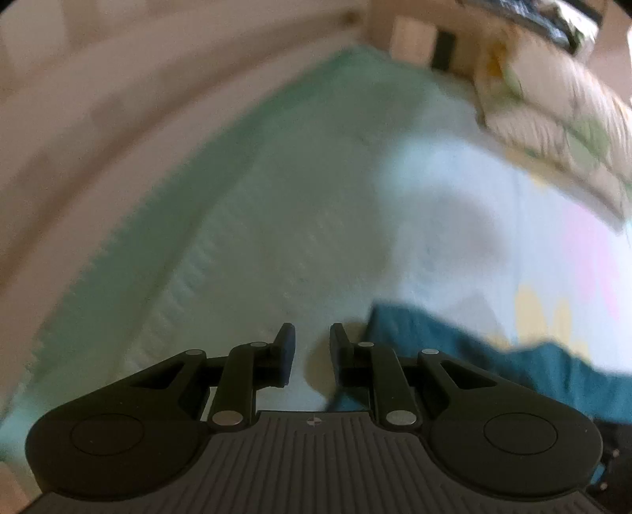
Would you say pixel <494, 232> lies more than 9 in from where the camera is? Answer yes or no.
yes

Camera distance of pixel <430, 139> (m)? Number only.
0.556

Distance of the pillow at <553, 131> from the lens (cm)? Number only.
50.4

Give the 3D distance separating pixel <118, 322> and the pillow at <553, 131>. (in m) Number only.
0.945

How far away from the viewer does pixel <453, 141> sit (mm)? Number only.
564

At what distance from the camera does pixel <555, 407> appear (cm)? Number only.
5.4

